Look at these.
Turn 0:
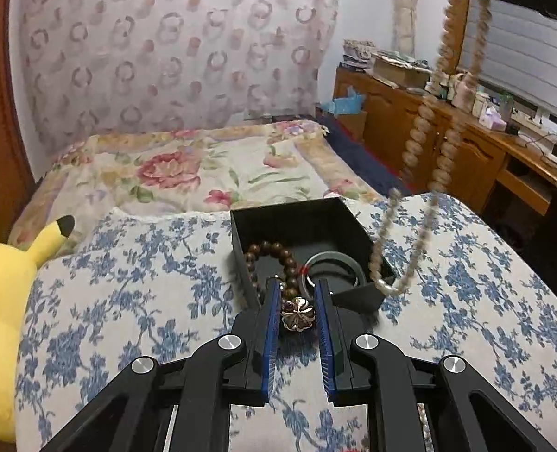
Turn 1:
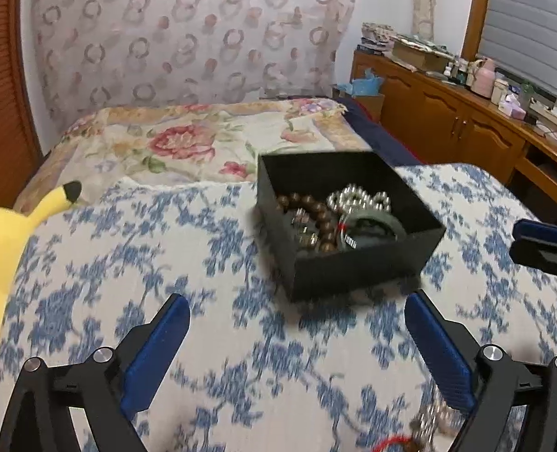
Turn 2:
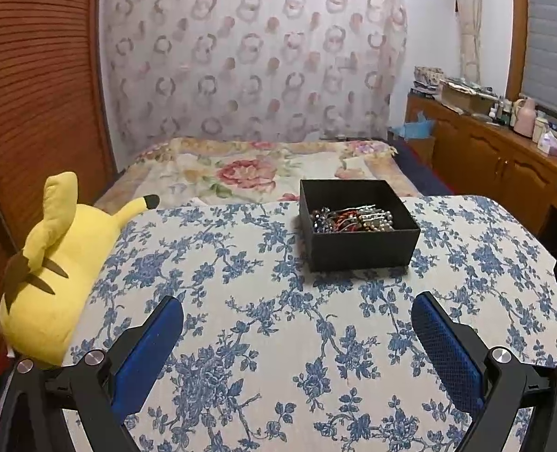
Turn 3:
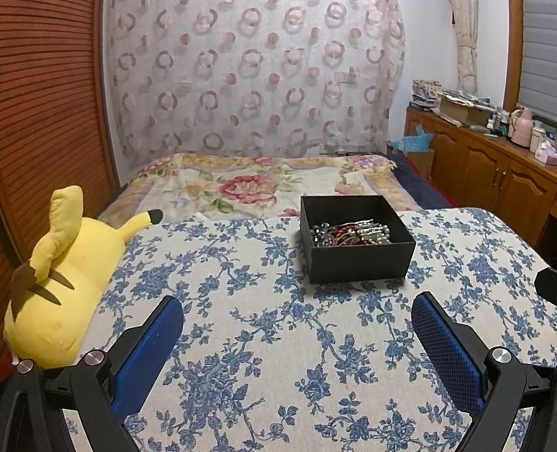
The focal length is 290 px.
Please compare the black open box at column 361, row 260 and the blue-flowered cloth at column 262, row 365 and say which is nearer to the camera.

the blue-flowered cloth

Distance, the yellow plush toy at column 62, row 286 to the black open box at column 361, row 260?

around 55.0 cm

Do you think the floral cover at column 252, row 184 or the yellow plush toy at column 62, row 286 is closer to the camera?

the yellow plush toy

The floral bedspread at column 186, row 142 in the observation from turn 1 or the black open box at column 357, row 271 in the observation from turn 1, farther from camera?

the floral bedspread

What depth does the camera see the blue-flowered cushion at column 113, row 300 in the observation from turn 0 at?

around 26.1 cm

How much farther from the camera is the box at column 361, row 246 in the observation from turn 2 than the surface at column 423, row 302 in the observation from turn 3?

20.6 cm

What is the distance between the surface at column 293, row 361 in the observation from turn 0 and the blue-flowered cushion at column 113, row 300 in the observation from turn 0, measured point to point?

around 19.4 cm

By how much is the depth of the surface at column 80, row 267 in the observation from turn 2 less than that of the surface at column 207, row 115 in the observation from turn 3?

150.9 cm

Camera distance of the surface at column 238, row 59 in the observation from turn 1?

around 173.0 cm

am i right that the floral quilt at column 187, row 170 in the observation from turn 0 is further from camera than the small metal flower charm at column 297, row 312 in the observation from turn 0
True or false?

true

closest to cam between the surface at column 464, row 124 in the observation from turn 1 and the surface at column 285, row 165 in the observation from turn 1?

the surface at column 285, row 165 in the observation from turn 1

